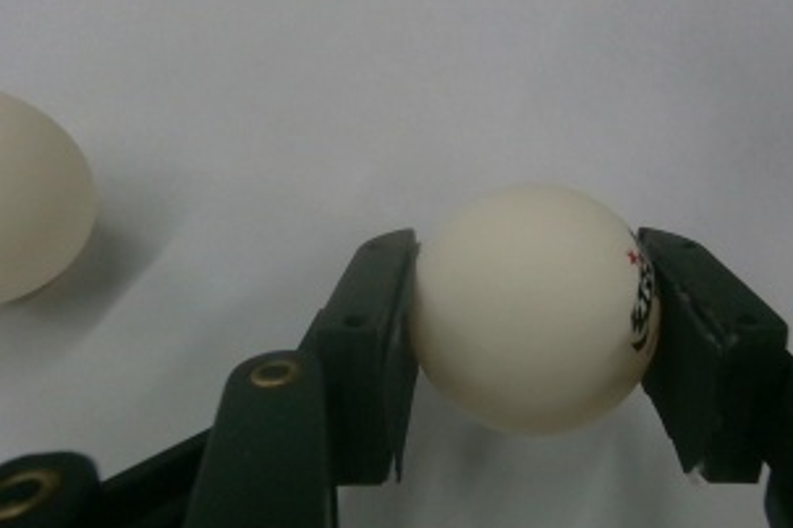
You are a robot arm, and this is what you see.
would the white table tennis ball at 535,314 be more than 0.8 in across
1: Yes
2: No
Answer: 1
